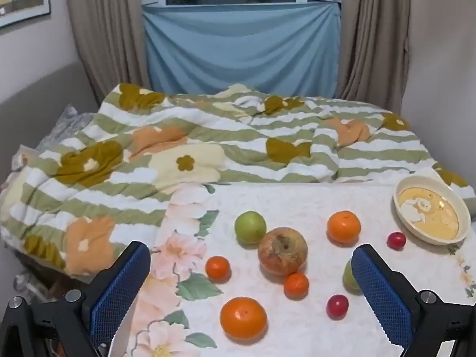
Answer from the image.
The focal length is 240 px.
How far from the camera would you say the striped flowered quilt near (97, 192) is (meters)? 0.764 m
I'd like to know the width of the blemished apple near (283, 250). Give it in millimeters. 69 mm
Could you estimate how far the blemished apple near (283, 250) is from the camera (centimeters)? 32.1 cm
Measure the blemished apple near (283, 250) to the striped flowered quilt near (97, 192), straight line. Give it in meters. 0.760 m
